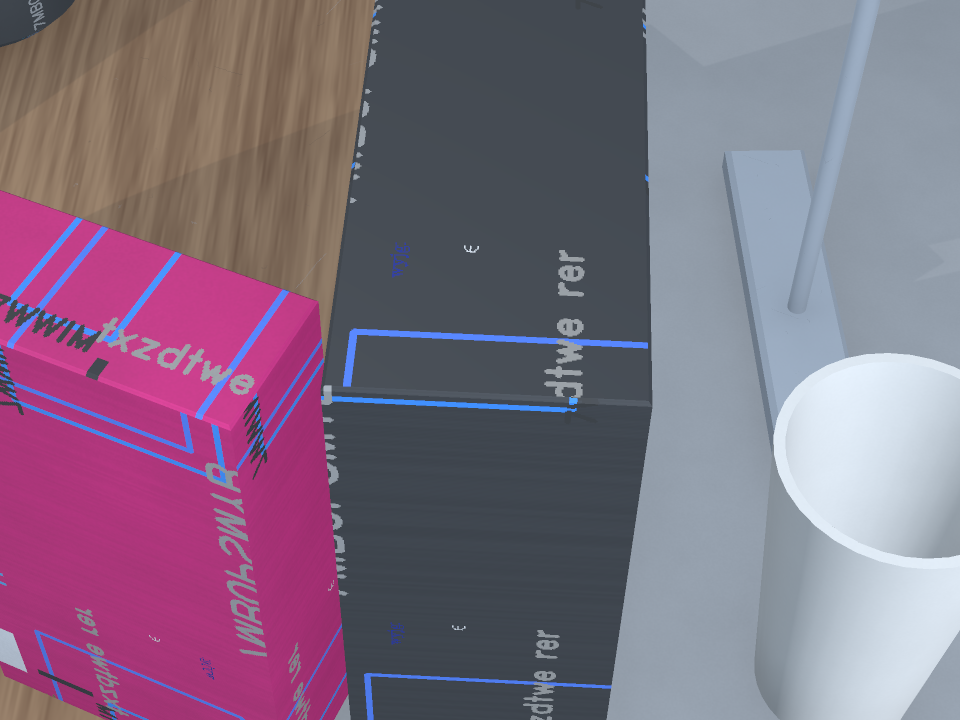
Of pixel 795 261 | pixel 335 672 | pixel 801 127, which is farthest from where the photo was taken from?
pixel 801 127

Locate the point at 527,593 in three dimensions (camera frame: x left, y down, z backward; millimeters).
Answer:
(-10, 51, -380)

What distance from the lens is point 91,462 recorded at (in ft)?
1.279

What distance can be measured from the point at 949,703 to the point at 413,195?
255 millimetres

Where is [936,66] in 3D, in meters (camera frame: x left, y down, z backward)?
(-0.184, -0.118, -0.695)

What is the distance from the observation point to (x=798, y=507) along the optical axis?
0.423 meters

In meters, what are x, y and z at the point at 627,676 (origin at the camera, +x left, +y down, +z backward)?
(-0.044, 0.095, -0.516)

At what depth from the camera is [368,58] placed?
38.9cm

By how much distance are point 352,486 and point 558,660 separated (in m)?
0.080

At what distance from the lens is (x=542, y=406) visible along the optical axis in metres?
0.328

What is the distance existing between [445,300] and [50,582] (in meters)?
0.164

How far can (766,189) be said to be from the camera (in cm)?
63.2

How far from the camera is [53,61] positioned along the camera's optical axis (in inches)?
27.03

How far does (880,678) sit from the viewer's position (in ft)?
1.522

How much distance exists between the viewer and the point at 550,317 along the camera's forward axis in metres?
0.340

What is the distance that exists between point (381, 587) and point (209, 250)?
268mm

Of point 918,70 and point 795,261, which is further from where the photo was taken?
point 918,70

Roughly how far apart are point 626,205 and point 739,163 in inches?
11.45

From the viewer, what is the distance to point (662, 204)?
0.643 metres

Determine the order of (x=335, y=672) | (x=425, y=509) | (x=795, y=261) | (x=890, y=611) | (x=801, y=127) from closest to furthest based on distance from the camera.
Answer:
(x=425, y=509) < (x=890, y=611) < (x=335, y=672) < (x=795, y=261) < (x=801, y=127)

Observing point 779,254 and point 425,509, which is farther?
point 779,254

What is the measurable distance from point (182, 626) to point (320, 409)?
0.074 meters

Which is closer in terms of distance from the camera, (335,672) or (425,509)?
(425,509)
